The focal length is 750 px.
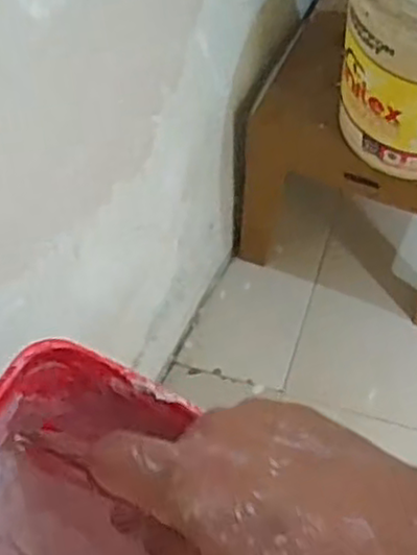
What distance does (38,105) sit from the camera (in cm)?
80.3

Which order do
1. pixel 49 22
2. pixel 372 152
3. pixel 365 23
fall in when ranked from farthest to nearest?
pixel 372 152 > pixel 365 23 > pixel 49 22

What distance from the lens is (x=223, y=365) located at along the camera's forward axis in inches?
63.79

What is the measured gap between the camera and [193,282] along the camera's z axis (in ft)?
5.083

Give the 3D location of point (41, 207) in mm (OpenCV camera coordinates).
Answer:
(-192, -82, 892)

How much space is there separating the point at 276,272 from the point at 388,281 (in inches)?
10.24

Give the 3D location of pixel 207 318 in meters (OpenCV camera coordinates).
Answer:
(-0.001, 0.092, 1.670)

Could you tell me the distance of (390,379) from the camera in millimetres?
1594

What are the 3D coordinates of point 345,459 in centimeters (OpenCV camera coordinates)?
(4.8, 6.4, 26.0)

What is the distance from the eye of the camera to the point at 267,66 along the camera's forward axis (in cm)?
143.1

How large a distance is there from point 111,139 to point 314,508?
790 millimetres

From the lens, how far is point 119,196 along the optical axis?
107.1cm

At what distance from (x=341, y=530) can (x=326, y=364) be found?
4.523ft

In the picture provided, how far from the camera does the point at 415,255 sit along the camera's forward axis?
5.367 feet

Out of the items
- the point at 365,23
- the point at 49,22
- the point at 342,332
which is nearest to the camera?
the point at 49,22

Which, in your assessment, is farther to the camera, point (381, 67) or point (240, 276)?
point (240, 276)

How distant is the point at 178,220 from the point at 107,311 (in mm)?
221

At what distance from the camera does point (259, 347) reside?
1621 millimetres

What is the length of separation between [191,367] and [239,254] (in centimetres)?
28.5

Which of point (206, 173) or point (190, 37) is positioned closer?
point (190, 37)

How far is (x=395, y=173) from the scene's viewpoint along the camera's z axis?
1272 mm

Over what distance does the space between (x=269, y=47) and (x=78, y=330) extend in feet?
2.154

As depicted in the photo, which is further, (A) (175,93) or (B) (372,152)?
(B) (372,152)
